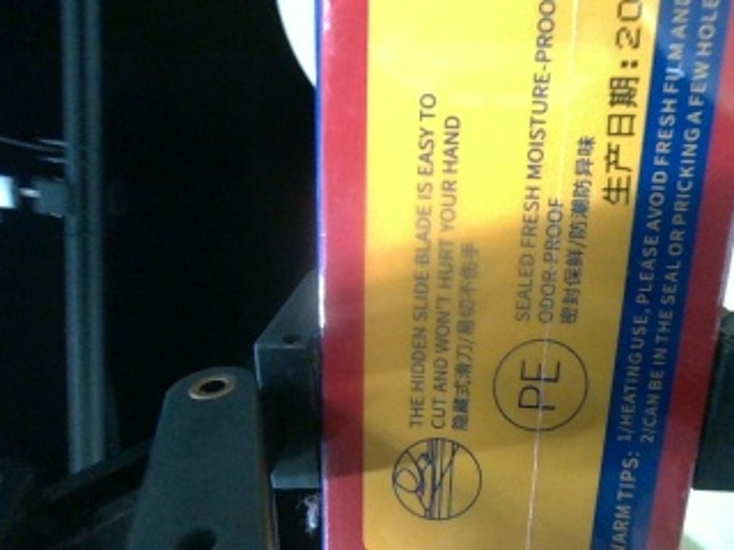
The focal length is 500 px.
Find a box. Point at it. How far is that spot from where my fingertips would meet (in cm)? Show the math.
Where the fingertips would meet: pixel (479, 303), depth ≈ 11.2 cm
Box: pixel (535, 122), depth ≈ 6.4 cm
Forward = object depth − fingertip depth = 6.4 − 11.2 = -4.8 cm
Right of the fingertips ≈ 0.4 cm
Down from the fingertips ≈ -2.6 cm
Distance = √(forward² + right² + down²) = √((-4.8)² + 0.4² + (-2.6)²) = 5.5 cm
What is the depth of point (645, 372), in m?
0.073
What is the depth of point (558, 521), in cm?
7.9
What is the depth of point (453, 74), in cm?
6.3
